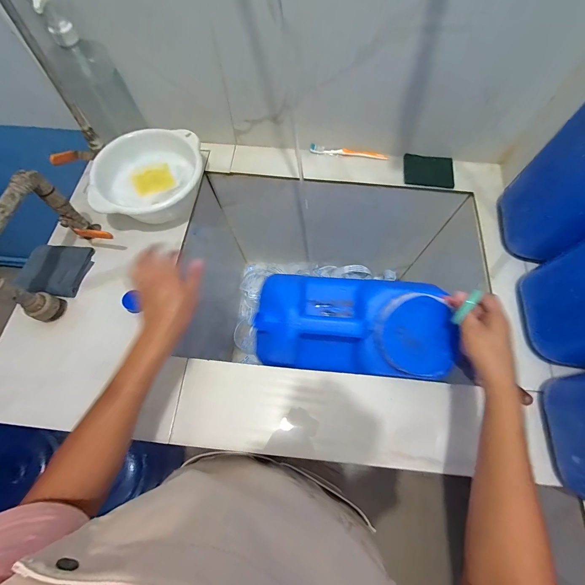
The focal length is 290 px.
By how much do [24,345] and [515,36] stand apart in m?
0.95

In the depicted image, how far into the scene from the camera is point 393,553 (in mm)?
1109

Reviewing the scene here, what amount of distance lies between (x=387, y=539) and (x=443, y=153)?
1.35 meters

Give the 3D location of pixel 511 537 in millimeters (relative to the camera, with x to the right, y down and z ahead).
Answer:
(211, 236, 283)

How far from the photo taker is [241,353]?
91.4cm

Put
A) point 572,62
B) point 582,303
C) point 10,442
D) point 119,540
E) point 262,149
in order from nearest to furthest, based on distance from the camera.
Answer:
point 119,540 → point 582,303 → point 572,62 → point 262,149 → point 10,442

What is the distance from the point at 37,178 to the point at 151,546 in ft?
1.74

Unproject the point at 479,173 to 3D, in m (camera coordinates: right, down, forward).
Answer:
(0.408, -0.261, 0.642)

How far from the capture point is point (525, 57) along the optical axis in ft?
1.56

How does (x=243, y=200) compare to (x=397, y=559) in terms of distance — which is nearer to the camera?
(x=243, y=200)

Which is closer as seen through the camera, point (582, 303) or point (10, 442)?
point (582, 303)

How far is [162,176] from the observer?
0.59 m

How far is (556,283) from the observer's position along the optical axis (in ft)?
1.43

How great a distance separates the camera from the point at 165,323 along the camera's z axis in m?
0.39

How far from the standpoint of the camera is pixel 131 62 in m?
0.82

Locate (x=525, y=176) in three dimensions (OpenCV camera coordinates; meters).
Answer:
(0.415, -0.206, 0.524)

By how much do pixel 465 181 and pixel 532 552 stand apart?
62.2 centimetres

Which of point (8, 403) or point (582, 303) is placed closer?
point (582, 303)

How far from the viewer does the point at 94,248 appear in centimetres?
56.8

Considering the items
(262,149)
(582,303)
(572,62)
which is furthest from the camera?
(262,149)

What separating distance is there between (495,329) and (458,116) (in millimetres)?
446

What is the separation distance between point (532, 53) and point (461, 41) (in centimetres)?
11.5

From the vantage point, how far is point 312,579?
0.671 feet
